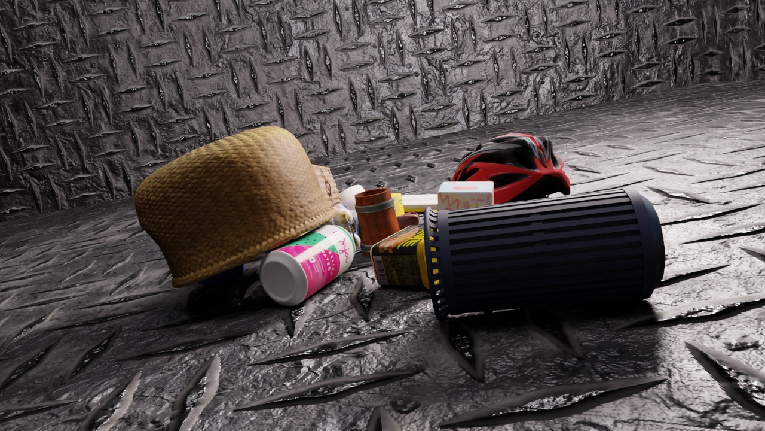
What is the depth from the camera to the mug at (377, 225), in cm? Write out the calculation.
Edge pixels: (359, 192), (368, 255)
True size parallel to the image plane ≈ 11.8 cm
Size in pixels = √((368 − 359)² + (255 − 192)²) = 64 px
Focal length ≈ 550 px
Distance from the camera = focal length × true size ÷ size in pixels = 550 × 11.8 ÷ 64 = 101.4 cm
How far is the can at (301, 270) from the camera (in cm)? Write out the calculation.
Edge pixels: (263, 289), (356, 243)
True size parallel to the image plane ≈ 16.5 cm
Size in pixels = √((356 − 263)² + (289 − 243)²) = 104 px
Distance from the camera = focal length × true size ÷ size in pixels = 550 × 16.5 ÷ 104 = 87.3 cm
